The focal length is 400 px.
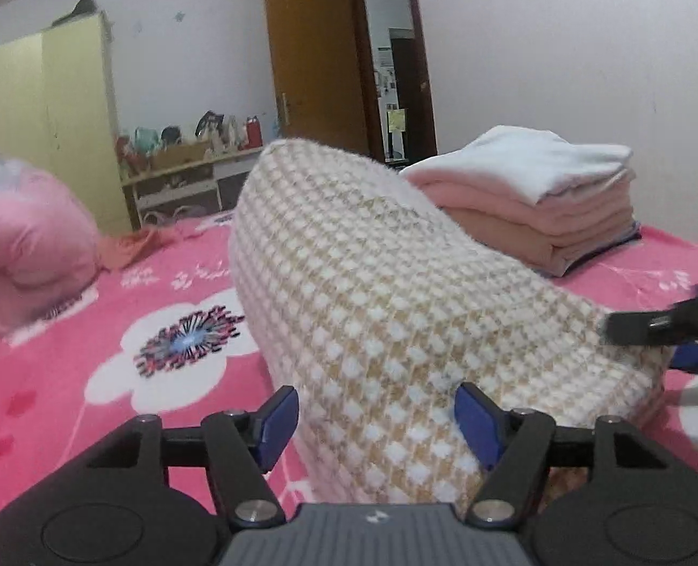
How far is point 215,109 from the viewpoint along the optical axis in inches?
88.06

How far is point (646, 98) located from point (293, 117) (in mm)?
1819

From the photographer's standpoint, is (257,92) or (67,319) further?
(257,92)

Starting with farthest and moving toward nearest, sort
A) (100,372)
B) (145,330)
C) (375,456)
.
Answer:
(145,330)
(100,372)
(375,456)

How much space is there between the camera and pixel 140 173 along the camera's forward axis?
6.317 ft

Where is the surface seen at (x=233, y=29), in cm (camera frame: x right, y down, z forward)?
(-75.9, -161.7, 211.9)

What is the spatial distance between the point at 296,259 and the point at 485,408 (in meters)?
0.118

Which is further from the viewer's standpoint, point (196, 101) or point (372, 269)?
point (196, 101)

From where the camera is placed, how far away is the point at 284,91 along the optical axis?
6.911ft

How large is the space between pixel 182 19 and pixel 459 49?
67.33 inches

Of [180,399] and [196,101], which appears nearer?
[180,399]

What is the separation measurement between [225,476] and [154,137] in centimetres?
242.4

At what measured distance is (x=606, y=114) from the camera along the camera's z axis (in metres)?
1.112

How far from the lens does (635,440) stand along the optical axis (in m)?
0.071

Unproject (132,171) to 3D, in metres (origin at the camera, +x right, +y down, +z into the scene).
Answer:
(-1.191, -0.618, 1.923)

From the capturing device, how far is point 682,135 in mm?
871

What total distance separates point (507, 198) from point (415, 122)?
113.44 inches

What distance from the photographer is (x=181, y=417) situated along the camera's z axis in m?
0.298

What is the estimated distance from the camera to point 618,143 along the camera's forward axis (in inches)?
43.77

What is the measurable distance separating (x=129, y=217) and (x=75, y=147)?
0.513 m

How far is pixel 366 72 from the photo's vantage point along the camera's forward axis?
254.6 centimetres

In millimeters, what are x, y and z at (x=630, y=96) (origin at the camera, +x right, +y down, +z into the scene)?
(924, -644, 995)

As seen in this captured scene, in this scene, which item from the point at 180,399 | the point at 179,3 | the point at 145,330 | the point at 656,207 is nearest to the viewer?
the point at 180,399
